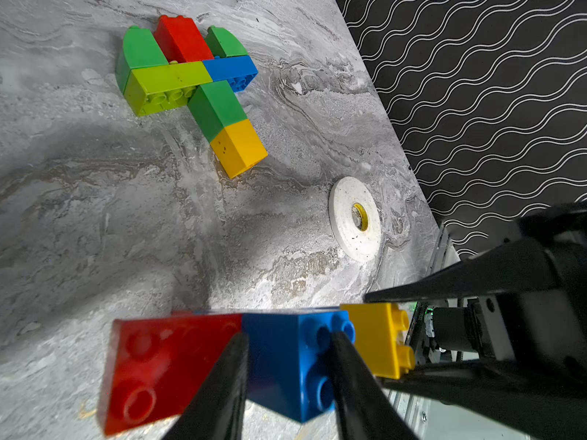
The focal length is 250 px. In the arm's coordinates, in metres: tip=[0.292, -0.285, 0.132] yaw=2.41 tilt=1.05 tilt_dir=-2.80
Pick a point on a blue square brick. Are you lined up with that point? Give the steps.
Blue square brick: at (287, 365)
Where the gripper would land, going straight down: (290, 347)
Offset right in the picture ≈ -0.008 m
Offset up in the picture ≈ -0.005 m
Picture right, in the arm's axes = (cos(yaw), sin(yaw)) = (cos(2.41), sin(2.41)) = (-0.744, 0.668)
Picture up, in the arm's axes = (-sin(yaw), cos(yaw)) = (-0.668, -0.744)
Move = offset right × picture right + offset up × picture up = -0.008 × (-0.744, 0.668) + (-0.005) × (-0.668, -0.744) = (0.009, -0.002) m
New position = tip + move = (0.292, -0.285) + (0.009, -0.002) = (0.301, -0.287) m
Length of the move = √(0.009² + (-0.002)²) = 0.009 m
Lined up (within 0.02 m)? 0.009 < 0.02, so yes
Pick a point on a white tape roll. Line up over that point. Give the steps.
White tape roll: at (356, 219)
Where the gripper would land, going straight down: (290, 347)
Offset right in the picture ≈ 0.233 m
Offset up in the picture ≈ 0.141 m
Picture right, in the arm's axes = (cos(yaw), sin(yaw)) = (cos(2.41), sin(2.41)) = (-0.744, 0.668)
Picture up, in the arm's axes = (-sin(yaw), cos(yaw)) = (-0.668, -0.744)
Move = offset right × picture right + offset up × picture up = 0.233 × (-0.744, 0.668) + 0.141 × (-0.668, -0.744) = (-0.268, 0.051) m
New position = tip + move = (0.292, -0.285) + (-0.268, 0.051) = (0.024, -0.234) m
Length of the move = √((-0.268)² + 0.051²) = 0.273 m
Already lined up (within 0.02 m)? 0.273 ≥ 0.02, so no
